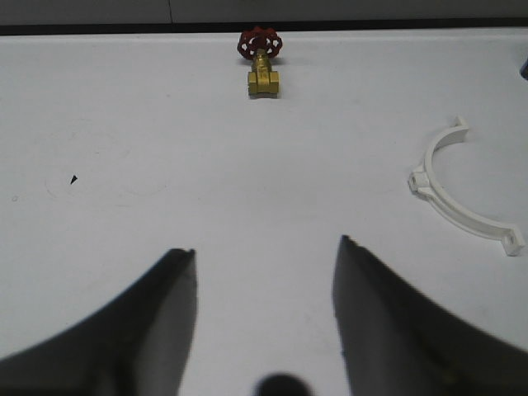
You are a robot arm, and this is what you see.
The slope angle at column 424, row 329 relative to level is 45°.
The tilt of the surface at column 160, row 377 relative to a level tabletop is 85°.
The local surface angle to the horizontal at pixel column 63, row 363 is 50°.
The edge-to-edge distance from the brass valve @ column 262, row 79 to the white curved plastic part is 168 mm.
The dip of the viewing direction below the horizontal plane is 56°.
